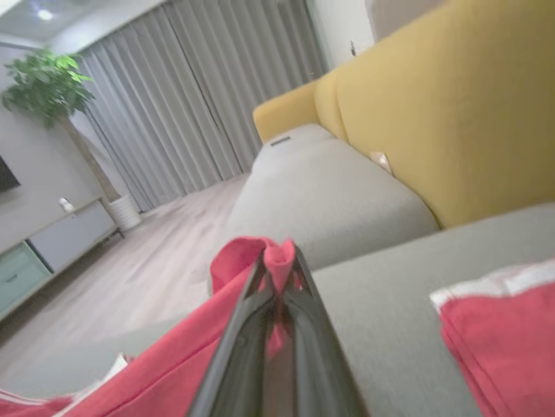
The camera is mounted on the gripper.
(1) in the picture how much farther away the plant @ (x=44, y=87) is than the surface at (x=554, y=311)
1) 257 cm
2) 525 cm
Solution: 1) 257 cm
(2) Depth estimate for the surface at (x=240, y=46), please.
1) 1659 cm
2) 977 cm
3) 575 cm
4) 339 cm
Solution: 4) 339 cm
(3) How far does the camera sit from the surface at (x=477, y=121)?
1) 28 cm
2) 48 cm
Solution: 2) 48 cm
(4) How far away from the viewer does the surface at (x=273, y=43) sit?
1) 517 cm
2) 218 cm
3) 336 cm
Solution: 3) 336 cm
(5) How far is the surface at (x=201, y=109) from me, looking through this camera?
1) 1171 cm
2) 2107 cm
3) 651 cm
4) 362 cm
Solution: 4) 362 cm
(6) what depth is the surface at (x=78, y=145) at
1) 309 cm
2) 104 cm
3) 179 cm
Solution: 1) 309 cm
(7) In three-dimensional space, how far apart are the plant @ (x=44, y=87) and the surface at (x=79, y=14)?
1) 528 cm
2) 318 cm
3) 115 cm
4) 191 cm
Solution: 3) 115 cm
